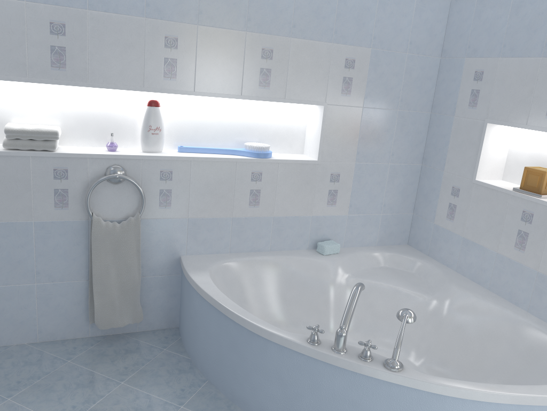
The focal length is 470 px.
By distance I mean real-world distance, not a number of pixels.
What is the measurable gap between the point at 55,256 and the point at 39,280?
0.15 metres

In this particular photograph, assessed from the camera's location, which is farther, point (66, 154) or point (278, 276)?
point (278, 276)

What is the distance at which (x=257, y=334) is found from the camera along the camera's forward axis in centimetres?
201

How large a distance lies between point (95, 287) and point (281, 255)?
104 centimetres

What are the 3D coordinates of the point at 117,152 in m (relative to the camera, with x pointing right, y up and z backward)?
(-0.80, 0.27, -2.41)

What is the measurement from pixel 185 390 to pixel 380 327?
1160mm

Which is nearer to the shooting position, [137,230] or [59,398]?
[59,398]

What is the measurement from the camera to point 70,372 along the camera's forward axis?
2274mm

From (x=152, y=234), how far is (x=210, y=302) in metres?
0.57

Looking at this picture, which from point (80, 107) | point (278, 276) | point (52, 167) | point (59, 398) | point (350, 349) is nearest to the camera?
point (350, 349)

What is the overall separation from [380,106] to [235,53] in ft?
3.11

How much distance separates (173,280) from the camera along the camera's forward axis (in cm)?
267

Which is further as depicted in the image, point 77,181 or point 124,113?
point 124,113

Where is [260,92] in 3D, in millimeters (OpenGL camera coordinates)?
(-68, 607, -2557)

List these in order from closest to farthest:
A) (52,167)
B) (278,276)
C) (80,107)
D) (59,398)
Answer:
1. (59,398)
2. (52,167)
3. (80,107)
4. (278,276)

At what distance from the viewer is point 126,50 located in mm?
2258

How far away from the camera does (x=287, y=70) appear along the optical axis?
258 centimetres

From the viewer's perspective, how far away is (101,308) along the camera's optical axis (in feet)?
8.09

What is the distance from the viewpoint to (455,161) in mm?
2810

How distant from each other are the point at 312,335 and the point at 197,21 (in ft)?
5.21

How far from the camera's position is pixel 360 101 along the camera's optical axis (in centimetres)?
279

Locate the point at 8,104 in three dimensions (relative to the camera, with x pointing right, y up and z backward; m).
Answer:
(-1.29, 0.49, -2.31)

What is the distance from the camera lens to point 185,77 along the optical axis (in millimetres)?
2391
